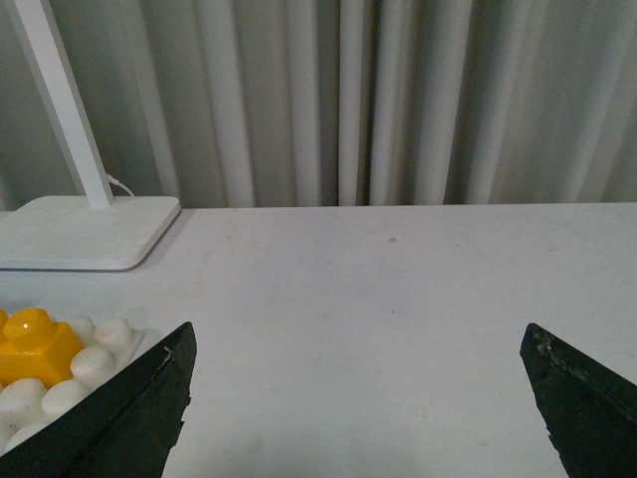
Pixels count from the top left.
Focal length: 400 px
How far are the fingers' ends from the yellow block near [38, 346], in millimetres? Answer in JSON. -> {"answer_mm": 249}
